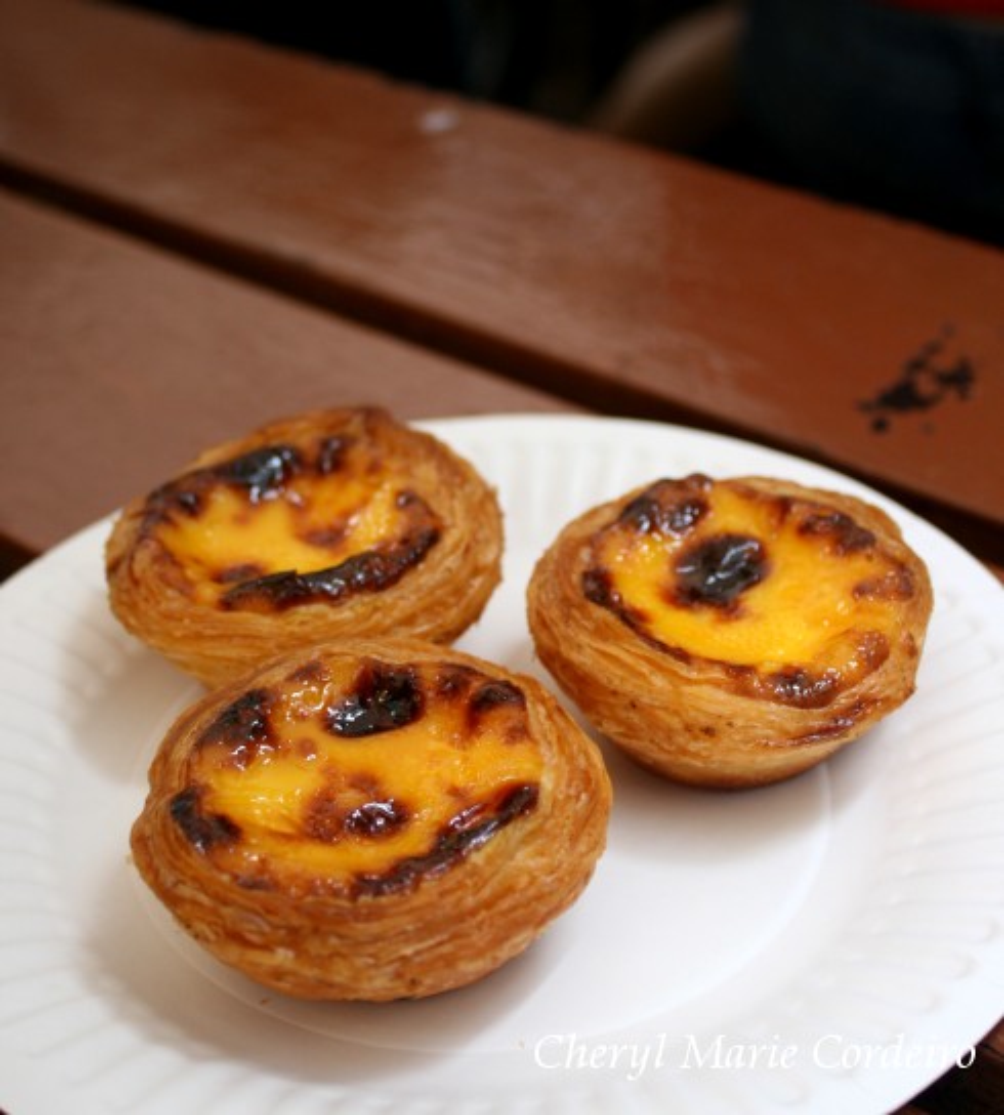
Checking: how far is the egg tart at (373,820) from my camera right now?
35.3 cm
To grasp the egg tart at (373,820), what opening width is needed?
7.3 cm
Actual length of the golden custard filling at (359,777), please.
5.8 cm
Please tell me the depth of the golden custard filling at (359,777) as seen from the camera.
36.1 cm
